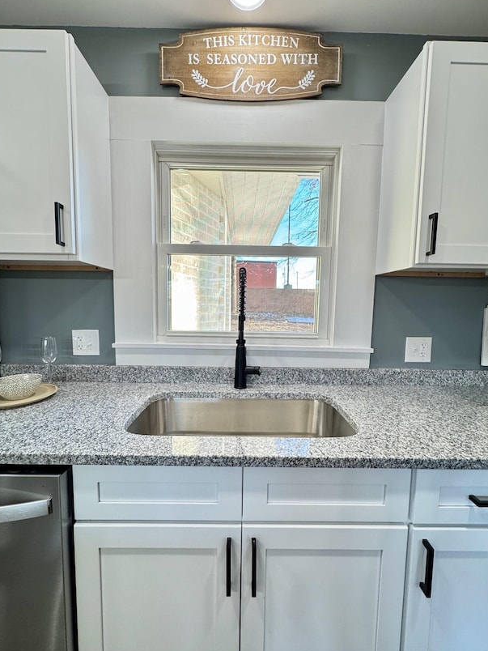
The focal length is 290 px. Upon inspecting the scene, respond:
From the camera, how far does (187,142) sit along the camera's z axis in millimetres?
1284

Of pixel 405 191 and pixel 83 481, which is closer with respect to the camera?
pixel 83 481

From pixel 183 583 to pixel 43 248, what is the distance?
3.84ft

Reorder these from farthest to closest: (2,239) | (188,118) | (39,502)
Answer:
(188,118)
(2,239)
(39,502)

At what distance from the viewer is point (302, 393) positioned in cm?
128

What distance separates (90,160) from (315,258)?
1.03 metres

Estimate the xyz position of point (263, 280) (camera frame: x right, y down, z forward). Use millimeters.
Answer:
(94, -217, 1410)

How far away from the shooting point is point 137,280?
1.34m

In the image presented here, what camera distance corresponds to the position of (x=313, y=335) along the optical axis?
143cm

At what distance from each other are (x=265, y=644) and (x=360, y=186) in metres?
1.66

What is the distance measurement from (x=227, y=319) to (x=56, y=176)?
0.86 m

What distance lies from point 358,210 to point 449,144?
37 cm

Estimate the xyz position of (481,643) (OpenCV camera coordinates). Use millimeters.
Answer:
(678, 906, 831)

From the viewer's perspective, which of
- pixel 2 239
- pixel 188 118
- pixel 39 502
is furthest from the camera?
pixel 188 118

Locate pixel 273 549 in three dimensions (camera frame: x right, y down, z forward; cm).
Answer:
(8, 62, 80)

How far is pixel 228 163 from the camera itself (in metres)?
1.36

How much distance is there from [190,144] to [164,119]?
0.47 feet

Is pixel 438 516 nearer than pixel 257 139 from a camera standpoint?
Yes

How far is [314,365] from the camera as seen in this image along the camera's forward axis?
4.55 feet

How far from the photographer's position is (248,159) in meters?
1.34

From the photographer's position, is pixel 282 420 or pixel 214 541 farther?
pixel 282 420

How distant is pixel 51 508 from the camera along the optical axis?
2.47ft

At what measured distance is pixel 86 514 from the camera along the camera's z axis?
795 mm
